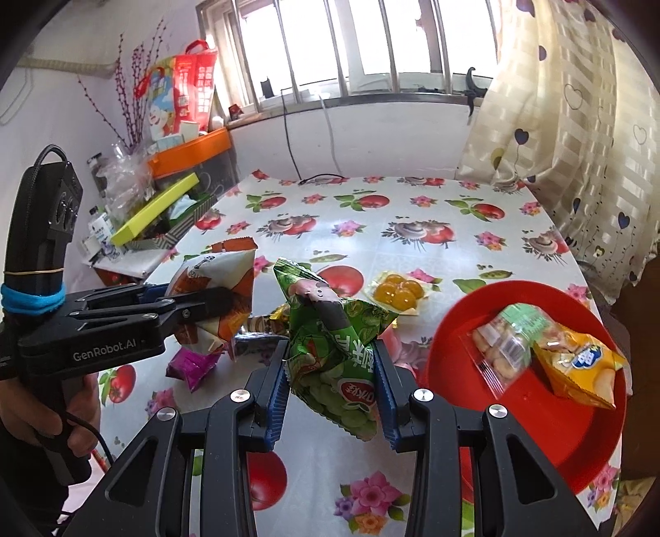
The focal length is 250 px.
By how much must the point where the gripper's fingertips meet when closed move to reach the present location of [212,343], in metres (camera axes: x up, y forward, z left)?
(-0.004, 0.021, 0.078)

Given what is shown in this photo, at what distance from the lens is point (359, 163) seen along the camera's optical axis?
661 mm

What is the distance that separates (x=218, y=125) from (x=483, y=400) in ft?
2.96

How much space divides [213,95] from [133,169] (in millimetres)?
355

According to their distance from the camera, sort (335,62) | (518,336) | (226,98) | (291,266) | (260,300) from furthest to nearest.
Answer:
(226,98)
(335,62)
(260,300)
(518,336)
(291,266)

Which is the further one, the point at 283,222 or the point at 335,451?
the point at 283,222

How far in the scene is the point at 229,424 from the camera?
0.06 metres

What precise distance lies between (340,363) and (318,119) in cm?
70.6

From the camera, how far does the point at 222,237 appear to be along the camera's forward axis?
0.49 metres

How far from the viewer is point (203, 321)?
0.14 metres

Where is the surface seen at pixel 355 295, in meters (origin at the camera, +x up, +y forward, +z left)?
(-0.017, 0.311, -0.032)

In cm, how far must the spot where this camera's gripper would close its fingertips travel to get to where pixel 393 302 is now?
16.3

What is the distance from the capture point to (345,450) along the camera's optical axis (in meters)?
0.18

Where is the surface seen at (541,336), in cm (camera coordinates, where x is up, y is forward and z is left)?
(-4.7, 15.3, -17.7)

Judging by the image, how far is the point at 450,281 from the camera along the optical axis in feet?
0.99

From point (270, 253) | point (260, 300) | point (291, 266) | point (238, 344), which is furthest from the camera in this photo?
point (270, 253)

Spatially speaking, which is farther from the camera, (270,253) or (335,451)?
(270,253)

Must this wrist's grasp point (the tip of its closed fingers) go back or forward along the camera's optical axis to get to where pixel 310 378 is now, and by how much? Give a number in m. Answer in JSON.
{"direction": "back", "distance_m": 0.031}

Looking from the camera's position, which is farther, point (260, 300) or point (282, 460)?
point (260, 300)

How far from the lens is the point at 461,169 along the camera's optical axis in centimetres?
54.1

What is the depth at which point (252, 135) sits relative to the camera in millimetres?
691

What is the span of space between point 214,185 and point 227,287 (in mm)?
711

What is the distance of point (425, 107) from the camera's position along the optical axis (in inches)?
19.51

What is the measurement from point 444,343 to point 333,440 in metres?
0.14

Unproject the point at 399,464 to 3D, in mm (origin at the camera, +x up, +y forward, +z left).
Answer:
(-148, 160, -56)

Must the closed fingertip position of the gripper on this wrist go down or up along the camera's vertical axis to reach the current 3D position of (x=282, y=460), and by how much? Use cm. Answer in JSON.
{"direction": "down", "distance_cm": 11.8}

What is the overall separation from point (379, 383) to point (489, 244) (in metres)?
0.36
